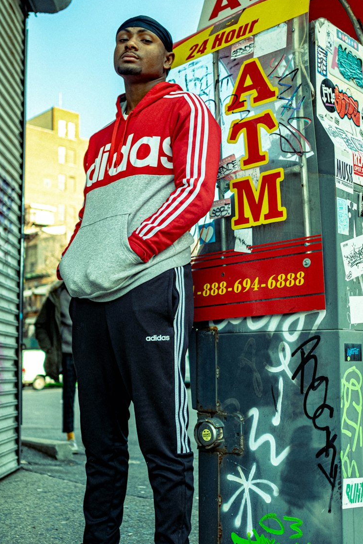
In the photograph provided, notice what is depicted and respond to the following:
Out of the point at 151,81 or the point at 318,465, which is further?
the point at 151,81

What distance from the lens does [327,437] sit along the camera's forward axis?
6.54ft

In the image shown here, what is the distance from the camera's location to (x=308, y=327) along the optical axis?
2.10 meters

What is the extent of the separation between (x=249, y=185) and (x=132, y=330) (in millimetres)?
723

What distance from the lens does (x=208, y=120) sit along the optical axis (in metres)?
2.23

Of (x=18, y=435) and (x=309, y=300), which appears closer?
(x=309, y=300)

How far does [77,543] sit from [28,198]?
46.2 meters

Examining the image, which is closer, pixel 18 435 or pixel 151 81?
pixel 151 81

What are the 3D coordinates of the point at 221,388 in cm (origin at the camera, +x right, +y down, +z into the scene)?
(15, 44, 234)

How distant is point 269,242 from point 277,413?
0.62 metres

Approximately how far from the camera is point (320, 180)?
84.6 inches

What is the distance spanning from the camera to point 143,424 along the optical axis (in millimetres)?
2051

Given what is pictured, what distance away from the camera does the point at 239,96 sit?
2.44m

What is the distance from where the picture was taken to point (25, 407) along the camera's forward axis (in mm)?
12011

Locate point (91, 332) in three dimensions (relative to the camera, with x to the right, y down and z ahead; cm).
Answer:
(-32, 22, 221)

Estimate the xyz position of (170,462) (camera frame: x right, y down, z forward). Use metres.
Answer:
(-0.04, 0.63, 2.04)

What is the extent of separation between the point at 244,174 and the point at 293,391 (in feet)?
2.73

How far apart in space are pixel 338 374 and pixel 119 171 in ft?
3.46

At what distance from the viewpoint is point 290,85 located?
7.43 ft

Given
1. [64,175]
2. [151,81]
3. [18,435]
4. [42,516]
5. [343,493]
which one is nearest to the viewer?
[343,493]

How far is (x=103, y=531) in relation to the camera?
224 cm

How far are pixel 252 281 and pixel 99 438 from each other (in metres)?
0.81

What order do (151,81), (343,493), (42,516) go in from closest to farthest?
(343,493) < (151,81) < (42,516)
